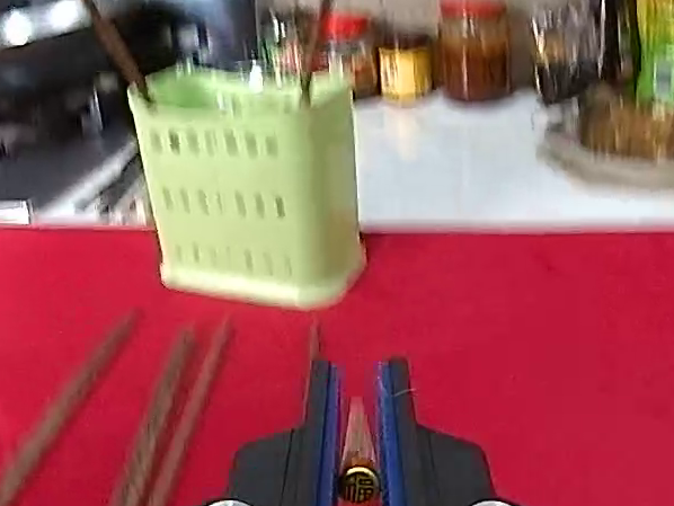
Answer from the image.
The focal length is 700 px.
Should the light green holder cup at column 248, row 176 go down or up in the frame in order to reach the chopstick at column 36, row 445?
down
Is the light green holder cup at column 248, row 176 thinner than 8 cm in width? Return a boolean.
false
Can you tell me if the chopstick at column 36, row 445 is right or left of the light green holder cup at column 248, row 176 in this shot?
left
